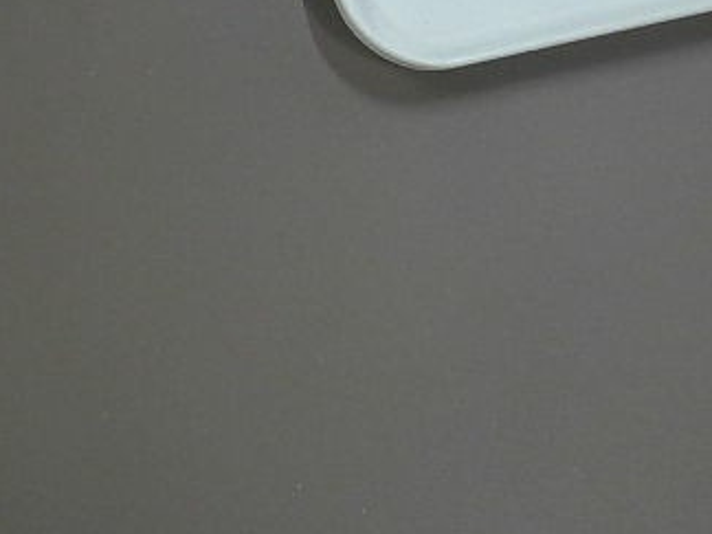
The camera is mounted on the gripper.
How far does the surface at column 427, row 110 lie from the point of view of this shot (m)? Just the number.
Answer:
0.351
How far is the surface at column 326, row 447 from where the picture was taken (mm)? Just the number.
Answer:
327
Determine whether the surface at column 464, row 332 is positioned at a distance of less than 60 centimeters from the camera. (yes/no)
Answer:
yes
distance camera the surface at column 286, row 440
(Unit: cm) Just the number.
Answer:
32.4
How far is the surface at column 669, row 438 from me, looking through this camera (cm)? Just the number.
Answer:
36.3
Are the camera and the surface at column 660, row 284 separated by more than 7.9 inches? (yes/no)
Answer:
yes
